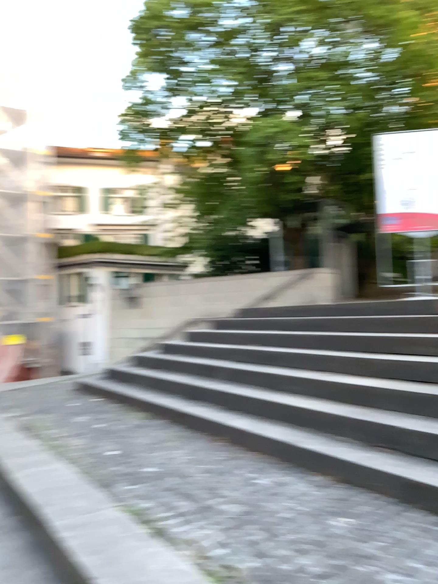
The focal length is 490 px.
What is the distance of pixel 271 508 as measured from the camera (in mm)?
2391

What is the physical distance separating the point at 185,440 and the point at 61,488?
1074mm

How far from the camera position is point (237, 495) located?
8.46ft

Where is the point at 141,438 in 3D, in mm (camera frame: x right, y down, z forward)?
(-600, 1193, 3828)

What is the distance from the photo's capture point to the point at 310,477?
2.82 metres

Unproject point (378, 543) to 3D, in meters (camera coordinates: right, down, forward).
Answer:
(0.66, 1.05, 2.00)

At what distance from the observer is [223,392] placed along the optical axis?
4.70m

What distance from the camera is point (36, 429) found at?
4332 millimetres

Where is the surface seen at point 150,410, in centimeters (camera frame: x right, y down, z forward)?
(-67, 124, 486)

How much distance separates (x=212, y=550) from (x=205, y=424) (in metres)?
2.15

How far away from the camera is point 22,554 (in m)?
2.34

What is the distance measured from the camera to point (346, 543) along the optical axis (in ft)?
6.60

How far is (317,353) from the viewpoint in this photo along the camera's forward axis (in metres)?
4.76

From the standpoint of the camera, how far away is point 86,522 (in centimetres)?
234

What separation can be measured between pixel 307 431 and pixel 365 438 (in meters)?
0.45

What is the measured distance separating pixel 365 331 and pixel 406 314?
42cm
